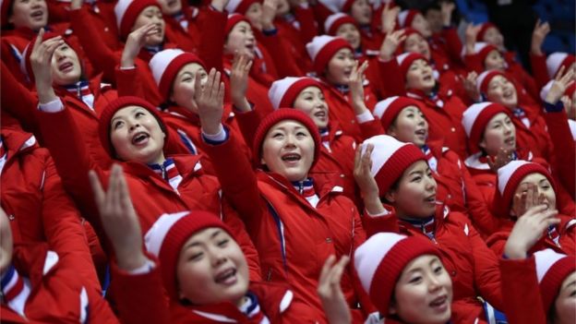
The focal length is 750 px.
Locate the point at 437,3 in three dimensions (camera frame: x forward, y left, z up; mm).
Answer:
(6055, -1201, 1279)

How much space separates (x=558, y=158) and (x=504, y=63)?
1873 mm

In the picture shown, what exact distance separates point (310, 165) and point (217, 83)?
1.94 ft

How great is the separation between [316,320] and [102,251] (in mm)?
753

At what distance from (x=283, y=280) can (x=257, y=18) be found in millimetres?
2477

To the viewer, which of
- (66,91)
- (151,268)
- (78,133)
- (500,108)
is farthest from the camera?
(500,108)

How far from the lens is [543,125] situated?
4441mm

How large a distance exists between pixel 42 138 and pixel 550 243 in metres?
1.98

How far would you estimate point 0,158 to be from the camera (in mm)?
2545

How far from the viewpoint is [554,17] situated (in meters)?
6.62

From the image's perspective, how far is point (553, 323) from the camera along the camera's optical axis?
93.3 inches

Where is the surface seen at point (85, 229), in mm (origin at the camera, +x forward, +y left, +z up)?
(2451, 661, -220)

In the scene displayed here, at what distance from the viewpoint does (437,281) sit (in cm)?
208

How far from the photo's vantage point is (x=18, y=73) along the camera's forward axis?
3312 millimetres

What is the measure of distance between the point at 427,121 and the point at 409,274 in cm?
214

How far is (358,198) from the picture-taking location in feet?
10.8

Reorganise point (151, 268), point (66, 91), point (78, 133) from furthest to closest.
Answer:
point (66, 91) > point (78, 133) > point (151, 268)

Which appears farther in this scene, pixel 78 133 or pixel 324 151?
pixel 324 151

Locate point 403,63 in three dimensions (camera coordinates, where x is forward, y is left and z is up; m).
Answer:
(4.44, -0.68, 0.58)

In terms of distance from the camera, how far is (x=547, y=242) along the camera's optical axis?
2.88 metres

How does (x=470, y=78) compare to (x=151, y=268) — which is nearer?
(x=151, y=268)

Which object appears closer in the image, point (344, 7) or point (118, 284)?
point (118, 284)

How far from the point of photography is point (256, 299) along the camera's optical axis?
6.78 ft
